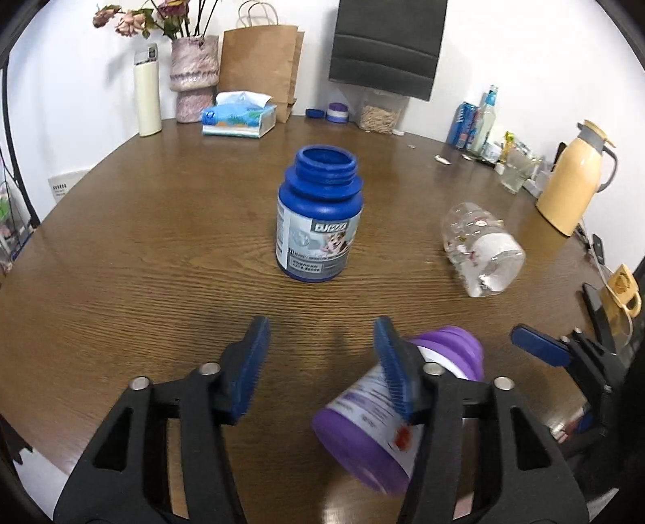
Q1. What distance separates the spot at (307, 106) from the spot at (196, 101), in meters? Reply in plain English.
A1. The Euclidean distance from the spot at (307, 106) to the spot at (196, 101) measures 0.310 meters.

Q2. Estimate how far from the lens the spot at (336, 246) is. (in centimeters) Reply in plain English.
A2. In camera coordinates, the spot at (336, 246) has a depth of 18.1 centimeters.

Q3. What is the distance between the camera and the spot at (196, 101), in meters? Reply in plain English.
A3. Measured from the camera, the spot at (196, 101) is 0.472 meters away.

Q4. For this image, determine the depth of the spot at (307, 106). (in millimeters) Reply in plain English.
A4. In camera coordinates, the spot at (307, 106) has a depth of 610 millimeters.

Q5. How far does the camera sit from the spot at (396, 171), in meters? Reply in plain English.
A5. The camera is separated from the spot at (396, 171) by 0.408 meters.

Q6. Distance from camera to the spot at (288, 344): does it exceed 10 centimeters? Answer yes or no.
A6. Yes.

